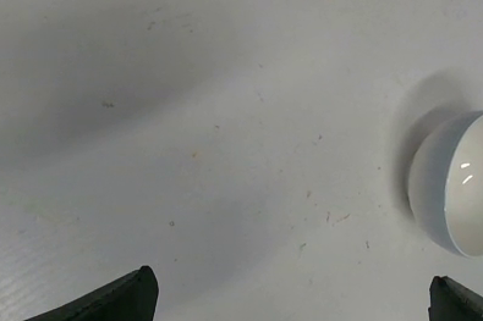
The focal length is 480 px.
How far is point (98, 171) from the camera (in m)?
0.25
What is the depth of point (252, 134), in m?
0.31
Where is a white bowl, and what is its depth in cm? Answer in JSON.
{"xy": [467, 172], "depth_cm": 42.4}
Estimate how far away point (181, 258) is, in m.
0.29
